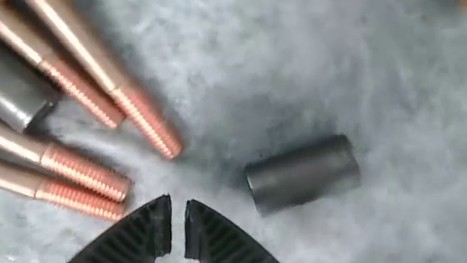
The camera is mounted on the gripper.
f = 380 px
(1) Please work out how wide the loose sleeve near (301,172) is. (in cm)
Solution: 1.9 centimetres
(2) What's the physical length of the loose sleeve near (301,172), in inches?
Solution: 1.4 inches
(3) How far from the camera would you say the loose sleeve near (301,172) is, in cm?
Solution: 12.6 centimetres
